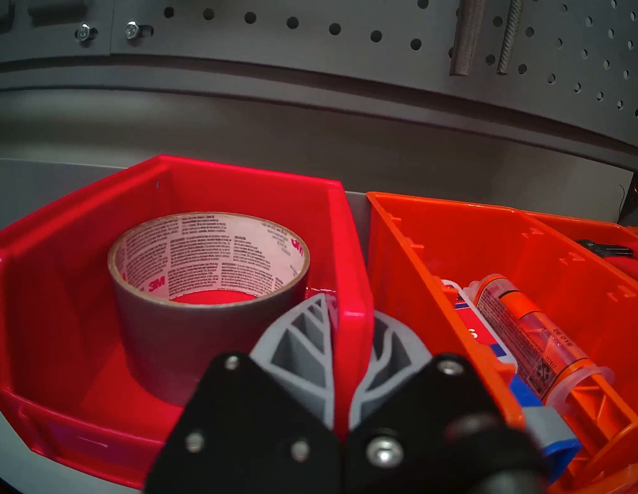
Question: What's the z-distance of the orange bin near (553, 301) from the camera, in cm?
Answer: 13.5 centimetres

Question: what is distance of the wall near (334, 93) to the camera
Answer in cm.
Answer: 18.2 centimetres

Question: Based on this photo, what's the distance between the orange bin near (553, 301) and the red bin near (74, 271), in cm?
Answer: 21.6 centimetres

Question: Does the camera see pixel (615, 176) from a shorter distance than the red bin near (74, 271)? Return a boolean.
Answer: false

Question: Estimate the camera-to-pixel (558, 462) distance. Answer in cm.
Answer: 6.6 centimetres

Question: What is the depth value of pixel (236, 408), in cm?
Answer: 6.2 centimetres

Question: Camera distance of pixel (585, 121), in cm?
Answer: 18.5 centimetres

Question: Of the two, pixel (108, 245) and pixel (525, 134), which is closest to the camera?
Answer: pixel (108, 245)

